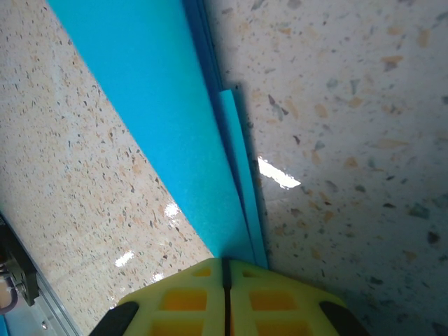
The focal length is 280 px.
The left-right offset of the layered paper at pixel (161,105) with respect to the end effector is 20 millimeters left.
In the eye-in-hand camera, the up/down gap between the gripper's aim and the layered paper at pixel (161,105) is 54 millimeters up.
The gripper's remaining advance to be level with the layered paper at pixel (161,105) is 14 millimeters.
